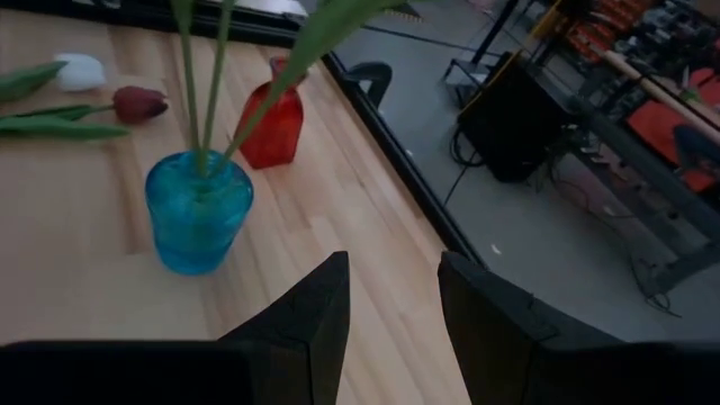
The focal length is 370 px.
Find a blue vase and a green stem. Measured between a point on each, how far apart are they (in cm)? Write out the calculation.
Blue vase: pixel (198, 206), depth: about 23.6 cm
Green stem: pixel (216, 84), depth: about 20.6 cm
Gap across the image: about 7.3 cm
Depth gap = 23.6 - 20.6 = 3.0 cm
Total distance = sqrt(gap across the image^2 + depth gap^2) = sqrt(7.3^2 + 3.0^2) = 7.9 cm
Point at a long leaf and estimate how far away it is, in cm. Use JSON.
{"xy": [323, 24], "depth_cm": 14.0}
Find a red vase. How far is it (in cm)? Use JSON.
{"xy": [268, 147], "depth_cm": 37.4}
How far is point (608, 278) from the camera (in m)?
2.175
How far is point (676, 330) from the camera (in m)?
2.119
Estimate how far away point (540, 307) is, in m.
0.070
